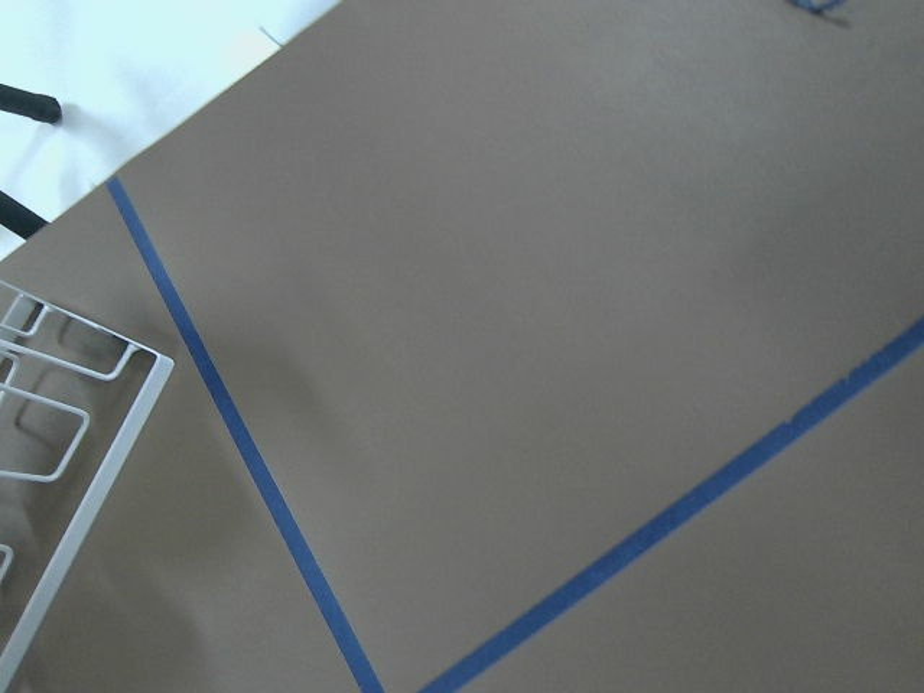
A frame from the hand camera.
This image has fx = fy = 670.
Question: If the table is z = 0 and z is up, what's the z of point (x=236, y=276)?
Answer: ~0.000 meters.

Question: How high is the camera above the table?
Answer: ~0.335 meters.

